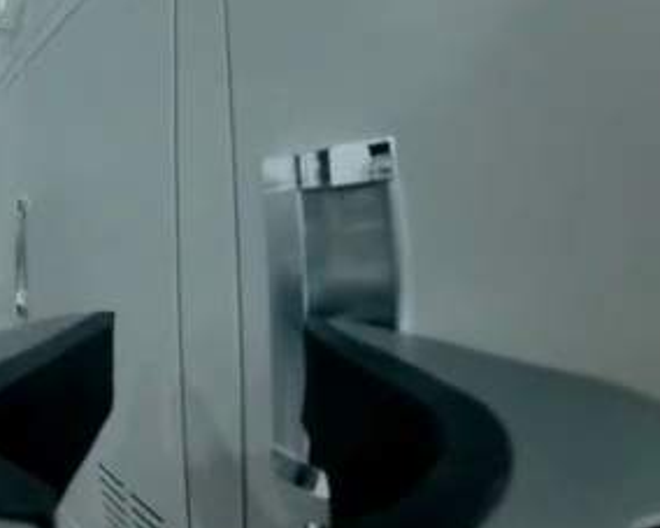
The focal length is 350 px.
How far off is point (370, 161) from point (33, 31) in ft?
1.267

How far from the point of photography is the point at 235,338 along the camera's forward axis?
12.6 cm

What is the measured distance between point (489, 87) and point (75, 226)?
22.0cm

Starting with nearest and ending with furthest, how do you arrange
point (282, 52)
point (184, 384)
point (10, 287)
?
point (282, 52) → point (184, 384) → point (10, 287)

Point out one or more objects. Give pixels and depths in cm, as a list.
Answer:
- handle (340, 238): 10.3 cm

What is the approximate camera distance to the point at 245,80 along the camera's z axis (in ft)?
0.356

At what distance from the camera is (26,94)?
22.3 cm

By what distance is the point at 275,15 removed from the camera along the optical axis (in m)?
0.099

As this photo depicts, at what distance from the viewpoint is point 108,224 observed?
16.0cm

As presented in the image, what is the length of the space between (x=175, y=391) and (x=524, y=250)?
137 mm

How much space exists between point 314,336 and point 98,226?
141mm

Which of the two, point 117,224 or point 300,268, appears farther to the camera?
point 117,224

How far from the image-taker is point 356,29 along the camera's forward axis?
0.088m

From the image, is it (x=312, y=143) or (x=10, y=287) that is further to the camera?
(x=10, y=287)

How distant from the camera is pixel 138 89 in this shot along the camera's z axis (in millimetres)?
137

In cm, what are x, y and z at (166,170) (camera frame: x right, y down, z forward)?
(-6.8, -3.7, 13.3)

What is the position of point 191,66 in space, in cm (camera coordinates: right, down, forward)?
(-5.4, -7.9, 11.9)

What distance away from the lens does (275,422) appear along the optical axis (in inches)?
4.82
